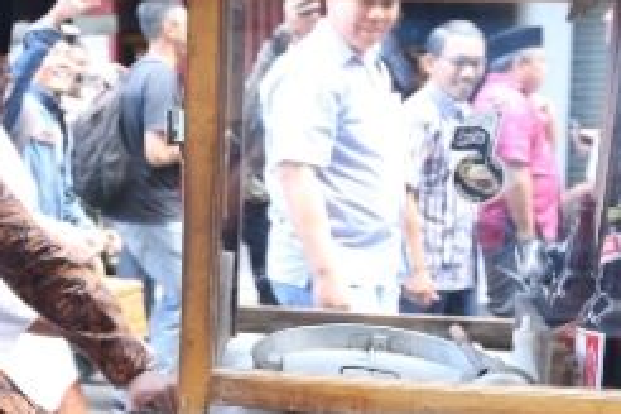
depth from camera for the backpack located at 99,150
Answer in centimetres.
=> The depth is 477.5 cm.
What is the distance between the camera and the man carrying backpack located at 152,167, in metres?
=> About 4.741 m.
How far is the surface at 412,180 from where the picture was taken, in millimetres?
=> Depth: 3607 mm.
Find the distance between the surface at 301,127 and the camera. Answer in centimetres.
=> The depth is 321.8 cm.
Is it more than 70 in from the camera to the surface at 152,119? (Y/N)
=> Y
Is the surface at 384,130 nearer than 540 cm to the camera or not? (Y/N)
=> Y
